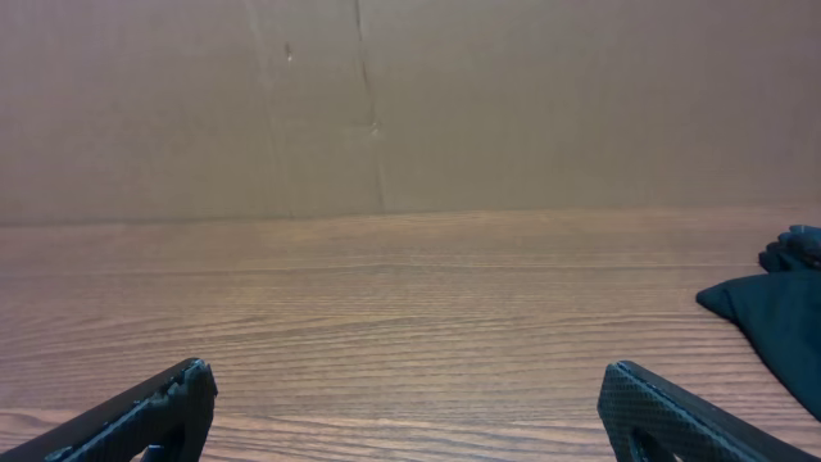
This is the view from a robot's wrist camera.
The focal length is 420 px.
<question>How far left/right must the TCP travel to sit in line with the dark garment at (767,302)? Measure in m.</question>
<answer>right by 0.310 meters</answer>
<question>How far away does the dark garment at (767,302) sit from the point where this was shot? Measure in m.</question>
<answer>0.355 meters</answer>
